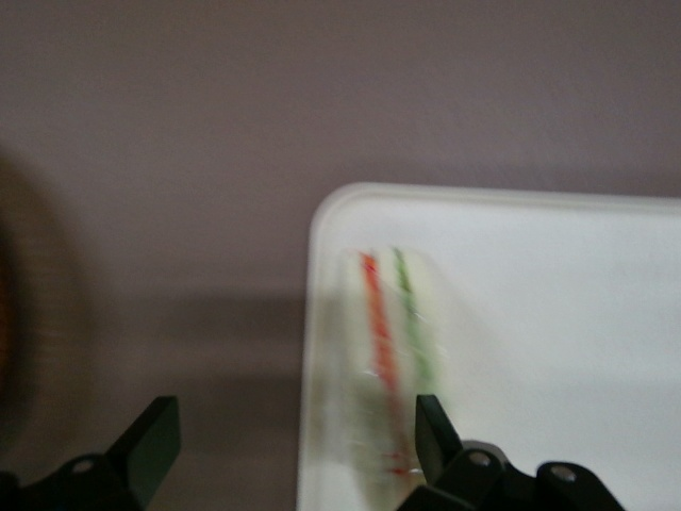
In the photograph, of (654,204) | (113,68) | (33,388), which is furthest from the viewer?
(33,388)

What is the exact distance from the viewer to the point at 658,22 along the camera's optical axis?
0.237m

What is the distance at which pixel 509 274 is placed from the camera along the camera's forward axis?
0.256m

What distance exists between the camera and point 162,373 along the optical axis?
0.961 feet

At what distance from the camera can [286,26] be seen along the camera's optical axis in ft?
0.861

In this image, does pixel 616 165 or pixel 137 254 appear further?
pixel 137 254

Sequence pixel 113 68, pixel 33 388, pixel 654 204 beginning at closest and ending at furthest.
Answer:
pixel 654 204 < pixel 113 68 < pixel 33 388

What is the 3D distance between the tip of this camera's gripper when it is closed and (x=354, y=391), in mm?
115

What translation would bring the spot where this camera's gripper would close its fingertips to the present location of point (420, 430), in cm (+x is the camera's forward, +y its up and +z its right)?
(-4.4, 0.3, 3.5)

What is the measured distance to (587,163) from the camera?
247mm

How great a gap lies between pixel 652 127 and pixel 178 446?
297mm

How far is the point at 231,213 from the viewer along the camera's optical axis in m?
0.277

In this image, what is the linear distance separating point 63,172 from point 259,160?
14.3 cm

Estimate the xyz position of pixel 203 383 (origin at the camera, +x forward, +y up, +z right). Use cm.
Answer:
(29.0, -8.7, -9.9)

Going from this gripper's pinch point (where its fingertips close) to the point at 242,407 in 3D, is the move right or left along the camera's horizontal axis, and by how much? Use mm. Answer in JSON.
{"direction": "left", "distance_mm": 59}

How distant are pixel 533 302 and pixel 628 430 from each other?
99mm

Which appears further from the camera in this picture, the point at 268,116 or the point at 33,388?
the point at 33,388

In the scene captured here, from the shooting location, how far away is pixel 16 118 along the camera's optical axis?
11.38 inches

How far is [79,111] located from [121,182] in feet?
0.188

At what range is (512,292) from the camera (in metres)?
0.256

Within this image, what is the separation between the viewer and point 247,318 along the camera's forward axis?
28.2 centimetres

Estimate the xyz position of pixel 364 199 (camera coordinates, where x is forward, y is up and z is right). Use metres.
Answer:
(0.262, 0.039, 0.013)

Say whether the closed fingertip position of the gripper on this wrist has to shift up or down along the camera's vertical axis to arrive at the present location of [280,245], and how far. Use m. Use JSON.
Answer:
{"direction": "up", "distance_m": 0.063}

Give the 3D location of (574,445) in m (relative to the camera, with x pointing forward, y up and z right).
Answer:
(0.260, -0.117, 0.146)

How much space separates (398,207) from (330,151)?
0.057 m

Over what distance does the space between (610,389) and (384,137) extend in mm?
210

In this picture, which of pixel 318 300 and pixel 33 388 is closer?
pixel 318 300
